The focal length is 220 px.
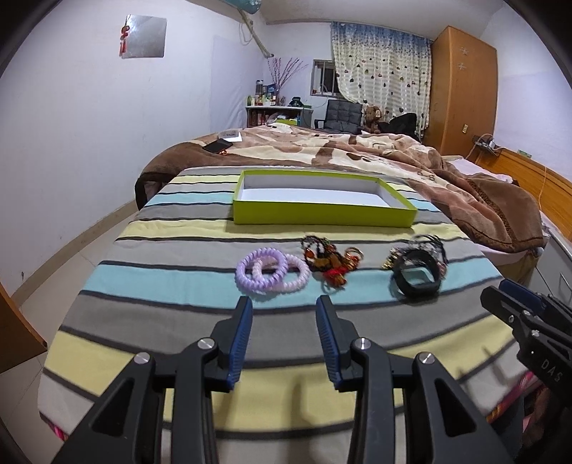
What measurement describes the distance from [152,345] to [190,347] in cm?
10.0

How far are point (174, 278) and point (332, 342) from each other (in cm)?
17.5

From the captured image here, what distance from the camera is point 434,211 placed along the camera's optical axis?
37.7 cm

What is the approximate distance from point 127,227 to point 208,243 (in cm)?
14.9

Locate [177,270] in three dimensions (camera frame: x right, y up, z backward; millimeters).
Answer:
(-109, -26, -209)

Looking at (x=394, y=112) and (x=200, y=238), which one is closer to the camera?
(x=200, y=238)

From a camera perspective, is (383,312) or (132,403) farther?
(383,312)

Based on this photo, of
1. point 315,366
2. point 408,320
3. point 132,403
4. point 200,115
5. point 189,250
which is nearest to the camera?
point 132,403

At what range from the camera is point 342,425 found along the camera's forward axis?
99 millimetres

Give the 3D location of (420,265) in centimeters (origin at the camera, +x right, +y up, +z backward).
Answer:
(17.3, -2.6, -23.6)

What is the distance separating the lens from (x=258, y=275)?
0.205 meters

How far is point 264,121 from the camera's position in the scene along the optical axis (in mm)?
2442

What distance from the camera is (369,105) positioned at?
2082 mm

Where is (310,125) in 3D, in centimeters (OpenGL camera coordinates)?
(34.2, 147.2, -239.4)

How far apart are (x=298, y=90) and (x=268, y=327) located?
304.6 centimetres

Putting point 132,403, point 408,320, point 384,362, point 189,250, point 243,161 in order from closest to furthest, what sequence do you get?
point 132,403
point 384,362
point 408,320
point 189,250
point 243,161

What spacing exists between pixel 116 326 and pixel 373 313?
0.744 feet

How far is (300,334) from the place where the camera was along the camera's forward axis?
158 mm

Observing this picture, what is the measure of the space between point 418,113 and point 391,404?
9.565 feet

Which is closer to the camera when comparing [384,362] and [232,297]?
[384,362]

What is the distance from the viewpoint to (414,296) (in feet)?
0.626

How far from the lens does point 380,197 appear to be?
0.407 metres

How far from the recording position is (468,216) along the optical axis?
538 millimetres
